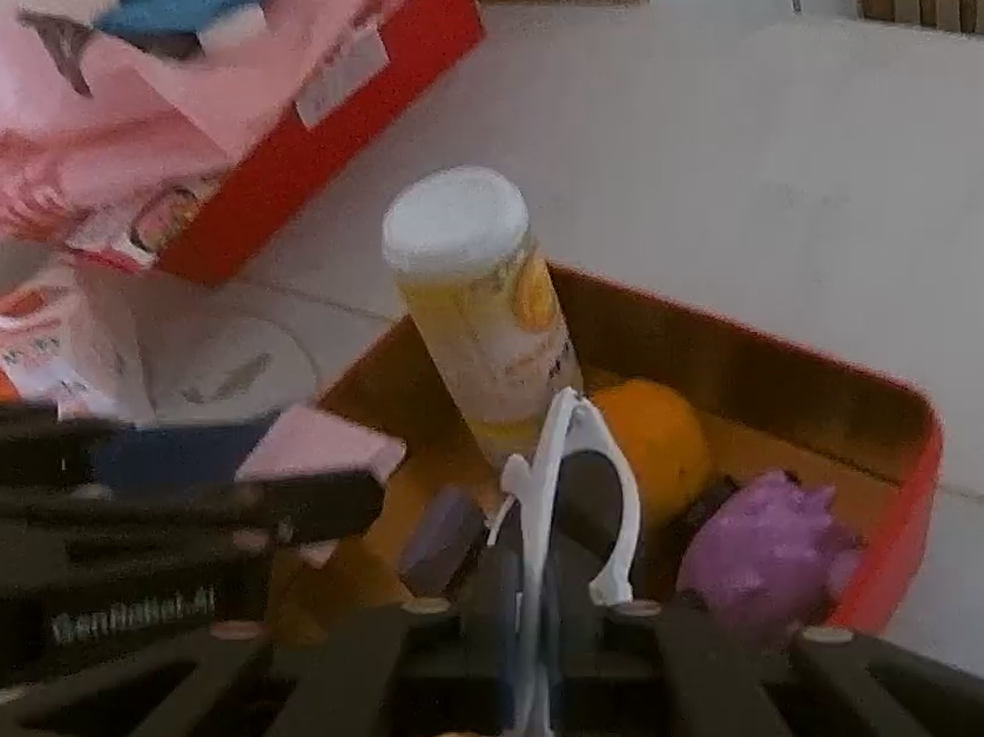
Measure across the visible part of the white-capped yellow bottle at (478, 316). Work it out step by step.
Physical size ~ 4.2 cm
Opposite edges: (425, 341), (551, 282)
Size in pixels = sqrt((551 - 425)**2 + (341 - 282)**2) = 139 px
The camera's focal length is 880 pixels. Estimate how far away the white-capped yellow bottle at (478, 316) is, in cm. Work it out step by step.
Depth = focal length * physical size / size in pixels = 880 * 4.2 / 139 = 26.6 cm
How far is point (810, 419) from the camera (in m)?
0.265
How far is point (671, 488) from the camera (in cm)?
24.6
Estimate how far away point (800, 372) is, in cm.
25.3
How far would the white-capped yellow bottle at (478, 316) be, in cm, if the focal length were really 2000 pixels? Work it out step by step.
Depth = focal length * physical size / size in pixels = 2000 * 4.2 / 139 = 60.4 cm
